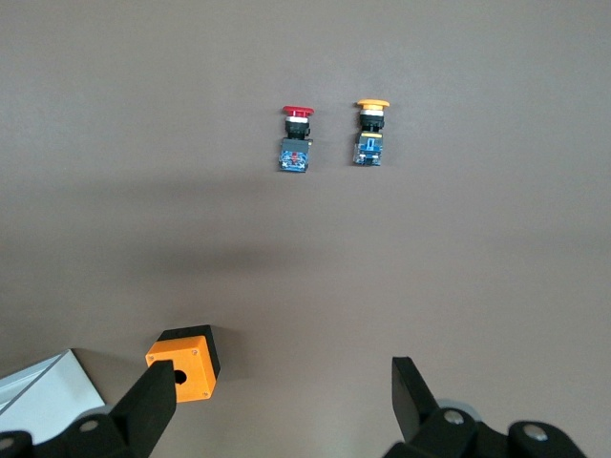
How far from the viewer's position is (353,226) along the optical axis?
0.501m

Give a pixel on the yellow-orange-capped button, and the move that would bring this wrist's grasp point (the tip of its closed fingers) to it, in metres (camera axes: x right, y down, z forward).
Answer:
(370, 132), offset (0.086, -0.177, 0.275)

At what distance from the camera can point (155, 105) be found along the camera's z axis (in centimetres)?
46.0

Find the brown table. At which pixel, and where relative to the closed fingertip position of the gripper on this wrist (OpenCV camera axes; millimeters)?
[496,219], offset (268, -74, 336)

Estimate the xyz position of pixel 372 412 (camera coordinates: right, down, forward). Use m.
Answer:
(0.102, 0.285, 0.575)

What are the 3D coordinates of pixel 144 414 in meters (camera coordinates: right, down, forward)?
(-0.054, 0.061, 0.121)

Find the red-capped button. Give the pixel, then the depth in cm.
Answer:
(296, 138), 44.8 cm

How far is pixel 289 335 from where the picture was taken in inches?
21.26

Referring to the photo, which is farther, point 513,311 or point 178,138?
point 513,311

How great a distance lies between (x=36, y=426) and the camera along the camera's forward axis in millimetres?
445

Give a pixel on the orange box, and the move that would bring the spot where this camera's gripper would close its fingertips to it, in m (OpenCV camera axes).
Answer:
(183, 363), offset (-0.151, 0.113, 0.315)

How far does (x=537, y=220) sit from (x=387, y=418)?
371mm

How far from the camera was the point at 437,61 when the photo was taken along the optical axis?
1.477 feet

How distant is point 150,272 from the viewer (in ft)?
1.686

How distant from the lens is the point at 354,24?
439mm

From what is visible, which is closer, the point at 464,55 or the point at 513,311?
the point at 464,55

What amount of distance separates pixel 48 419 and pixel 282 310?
1.059ft

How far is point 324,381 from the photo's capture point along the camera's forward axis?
560mm

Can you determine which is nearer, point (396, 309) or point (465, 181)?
point (465, 181)

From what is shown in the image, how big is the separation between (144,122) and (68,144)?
0.105m

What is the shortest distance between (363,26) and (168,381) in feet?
1.447
